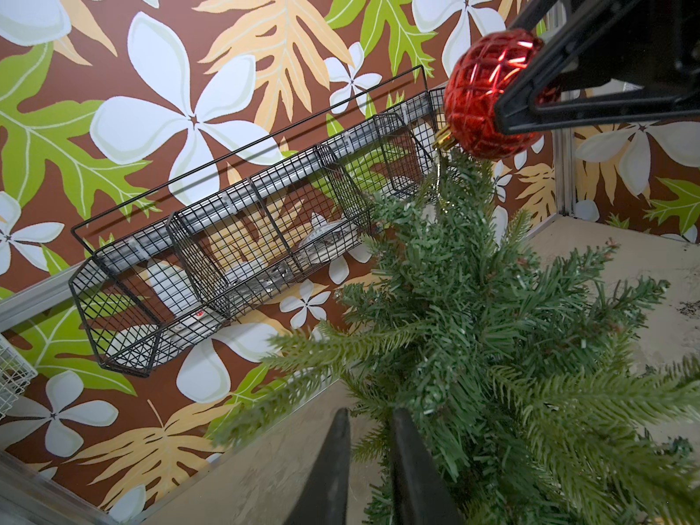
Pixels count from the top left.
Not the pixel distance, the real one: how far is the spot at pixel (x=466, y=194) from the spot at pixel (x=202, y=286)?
17.7 inches
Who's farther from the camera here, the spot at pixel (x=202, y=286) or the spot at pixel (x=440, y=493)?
The spot at pixel (x=202, y=286)
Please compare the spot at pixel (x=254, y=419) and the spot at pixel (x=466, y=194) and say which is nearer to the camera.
The spot at pixel (x=254, y=419)
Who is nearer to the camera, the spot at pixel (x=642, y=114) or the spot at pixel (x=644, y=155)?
The spot at pixel (x=642, y=114)
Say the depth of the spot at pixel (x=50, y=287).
15.8 inches
